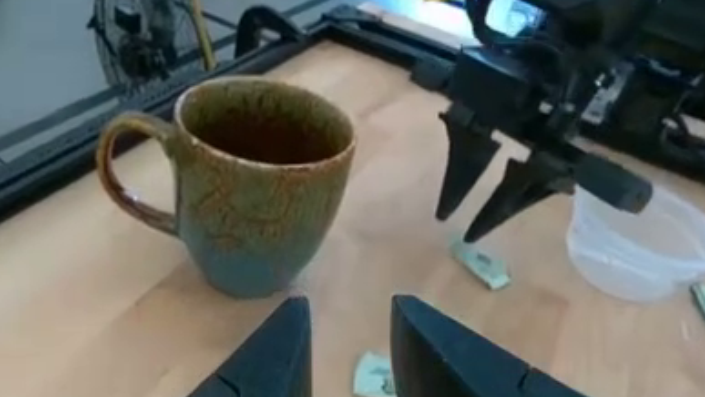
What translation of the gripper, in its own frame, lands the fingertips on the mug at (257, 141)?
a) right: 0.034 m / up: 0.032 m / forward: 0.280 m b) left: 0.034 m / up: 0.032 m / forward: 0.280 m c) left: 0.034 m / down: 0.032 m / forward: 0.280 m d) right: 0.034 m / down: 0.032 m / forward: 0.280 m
c)
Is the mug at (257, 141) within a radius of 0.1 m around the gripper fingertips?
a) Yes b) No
b)
